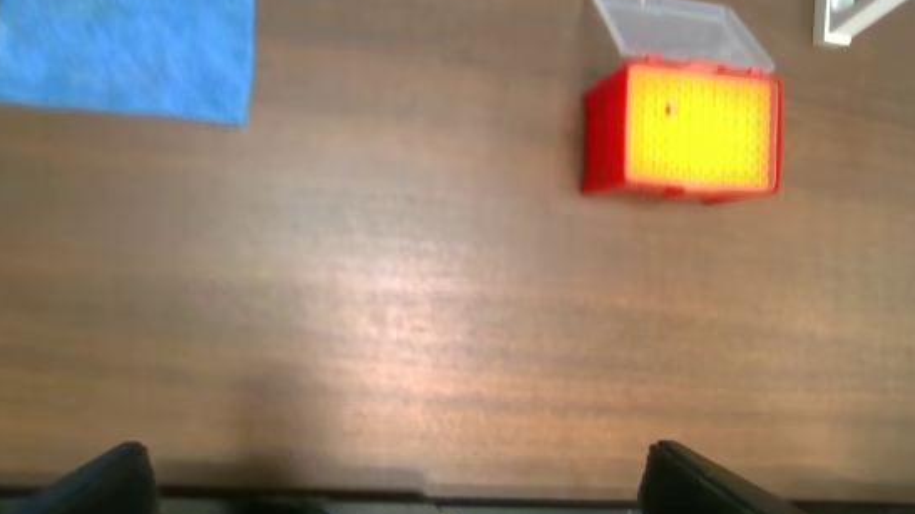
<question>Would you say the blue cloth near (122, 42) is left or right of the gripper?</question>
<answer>Left</answer>
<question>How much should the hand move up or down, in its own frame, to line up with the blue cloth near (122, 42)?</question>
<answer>5.3 centimetres up</answer>
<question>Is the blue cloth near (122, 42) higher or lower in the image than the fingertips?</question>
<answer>Higher</answer>
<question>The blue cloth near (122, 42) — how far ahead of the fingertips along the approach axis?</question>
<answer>31.0 centimetres</answer>
